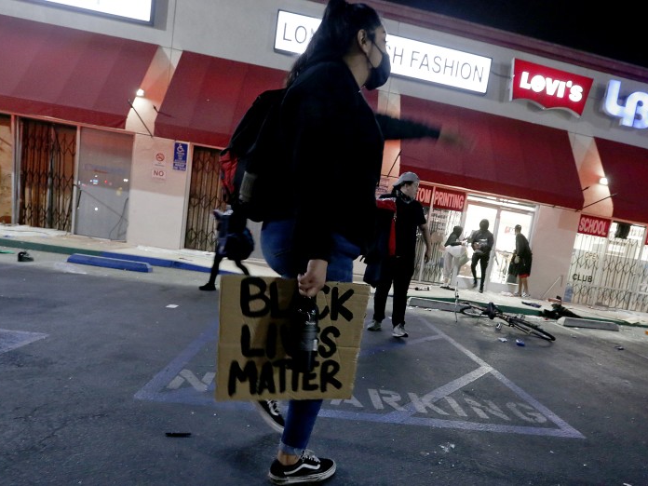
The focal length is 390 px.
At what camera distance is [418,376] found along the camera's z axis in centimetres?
377

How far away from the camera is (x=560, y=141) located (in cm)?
1075

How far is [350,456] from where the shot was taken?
7.34 feet

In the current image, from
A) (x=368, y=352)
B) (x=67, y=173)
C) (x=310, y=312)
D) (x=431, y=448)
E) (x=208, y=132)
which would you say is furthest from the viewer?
(x=67, y=173)

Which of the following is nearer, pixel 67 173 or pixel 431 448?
pixel 431 448

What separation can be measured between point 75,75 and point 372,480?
1047 centimetres

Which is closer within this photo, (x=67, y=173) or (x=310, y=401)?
(x=310, y=401)

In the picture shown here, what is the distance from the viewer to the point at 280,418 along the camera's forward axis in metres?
2.37

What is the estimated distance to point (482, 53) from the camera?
10.8m

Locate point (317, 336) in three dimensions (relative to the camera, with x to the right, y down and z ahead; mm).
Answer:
(-28, 395, 1638)

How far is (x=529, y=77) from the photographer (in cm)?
1067

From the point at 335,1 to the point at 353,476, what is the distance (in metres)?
2.32

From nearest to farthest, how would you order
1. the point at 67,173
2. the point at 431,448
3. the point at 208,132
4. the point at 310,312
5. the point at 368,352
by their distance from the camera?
the point at 310,312
the point at 431,448
the point at 368,352
the point at 208,132
the point at 67,173

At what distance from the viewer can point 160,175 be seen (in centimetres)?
1013

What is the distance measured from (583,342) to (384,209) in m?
4.98

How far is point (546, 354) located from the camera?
5.43 meters

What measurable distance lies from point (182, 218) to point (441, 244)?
7.18 metres

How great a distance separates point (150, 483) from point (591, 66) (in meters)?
14.2

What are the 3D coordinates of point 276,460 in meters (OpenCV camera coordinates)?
(-0.23, 1.06, 1.90)

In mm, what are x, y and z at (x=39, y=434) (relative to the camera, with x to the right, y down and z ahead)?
(-1506, 1015, 2098)

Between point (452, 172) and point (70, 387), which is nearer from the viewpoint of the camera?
point (70, 387)

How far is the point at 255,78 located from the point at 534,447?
9.67 m

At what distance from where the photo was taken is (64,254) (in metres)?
8.19
